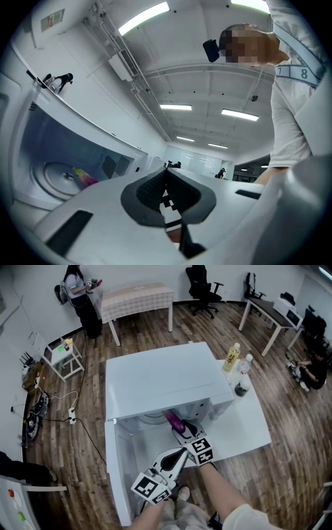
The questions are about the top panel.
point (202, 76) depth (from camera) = 201 centimeters
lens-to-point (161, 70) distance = 202 centimeters
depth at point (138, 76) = 243 centimeters
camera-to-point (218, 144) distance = 523 centimeters
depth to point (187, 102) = 330 centimeters
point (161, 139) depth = 595 centimeters
